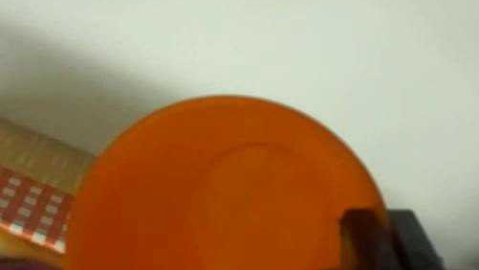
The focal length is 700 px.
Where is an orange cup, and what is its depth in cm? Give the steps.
Location: (217, 194)
Endpoints: (64, 269), (352, 152)
Apparent size = √((352 - 64)² + (269 - 152)²) = 311 px
True size ≈ 7.9 cm
Depth = focal length × true size / apparent size = 700 × 7.9 / 311 = 17.8 cm
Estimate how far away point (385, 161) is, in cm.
39.9
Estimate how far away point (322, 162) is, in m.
0.181
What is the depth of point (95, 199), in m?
0.179
